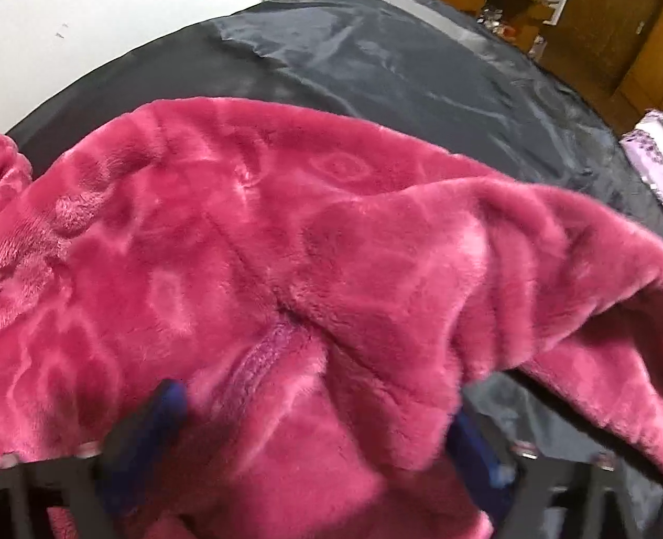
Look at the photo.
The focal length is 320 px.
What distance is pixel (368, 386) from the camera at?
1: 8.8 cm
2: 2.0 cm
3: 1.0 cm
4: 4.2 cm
1
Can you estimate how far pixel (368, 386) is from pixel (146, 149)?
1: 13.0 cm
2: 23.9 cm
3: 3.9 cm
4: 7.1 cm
1
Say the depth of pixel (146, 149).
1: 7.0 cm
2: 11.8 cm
2
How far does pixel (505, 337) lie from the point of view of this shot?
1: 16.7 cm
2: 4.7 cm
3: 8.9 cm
3
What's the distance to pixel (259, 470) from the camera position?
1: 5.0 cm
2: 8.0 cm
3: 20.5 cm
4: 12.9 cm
2
